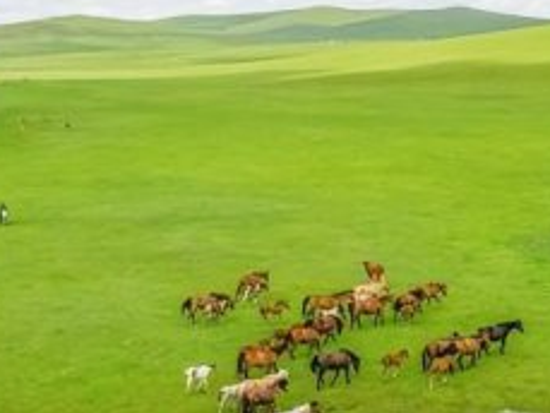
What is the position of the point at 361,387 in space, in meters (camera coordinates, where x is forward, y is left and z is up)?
(28.35, -1.96, -4.09)

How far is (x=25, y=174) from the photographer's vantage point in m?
64.3

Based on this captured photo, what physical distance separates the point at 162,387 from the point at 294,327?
393 cm

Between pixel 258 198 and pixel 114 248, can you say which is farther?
pixel 258 198

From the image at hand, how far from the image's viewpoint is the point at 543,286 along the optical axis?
36.8 metres

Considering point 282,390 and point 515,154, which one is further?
point 515,154

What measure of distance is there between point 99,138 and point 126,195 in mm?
24595

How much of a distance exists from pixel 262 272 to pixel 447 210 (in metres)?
14.3

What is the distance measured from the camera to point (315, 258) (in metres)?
42.3

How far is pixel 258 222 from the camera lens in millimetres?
48962

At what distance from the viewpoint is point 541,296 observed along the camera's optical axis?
1403 inches

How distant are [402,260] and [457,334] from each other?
1116 centimetres

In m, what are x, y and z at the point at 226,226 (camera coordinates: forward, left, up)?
(48.12, 1.82, -0.78)

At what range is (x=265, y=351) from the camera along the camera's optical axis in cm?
2940

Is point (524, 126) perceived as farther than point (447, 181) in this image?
Yes

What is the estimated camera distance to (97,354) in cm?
3160

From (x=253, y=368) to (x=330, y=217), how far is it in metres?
20.4

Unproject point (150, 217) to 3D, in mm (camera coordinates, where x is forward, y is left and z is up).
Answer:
(50501, 4975, -425)

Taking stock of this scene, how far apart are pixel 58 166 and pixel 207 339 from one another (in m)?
35.6

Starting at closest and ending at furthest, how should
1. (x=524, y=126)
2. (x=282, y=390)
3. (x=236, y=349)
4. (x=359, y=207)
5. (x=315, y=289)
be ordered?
1. (x=282, y=390)
2. (x=236, y=349)
3. (x=315, y=289)
4. (x=359, y=207)
5. (x=524, y=126)

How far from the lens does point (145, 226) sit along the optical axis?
4848 cm

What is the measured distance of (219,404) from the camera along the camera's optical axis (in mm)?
27179

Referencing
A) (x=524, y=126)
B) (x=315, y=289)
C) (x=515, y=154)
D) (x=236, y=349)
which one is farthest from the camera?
(x=524, y=126)
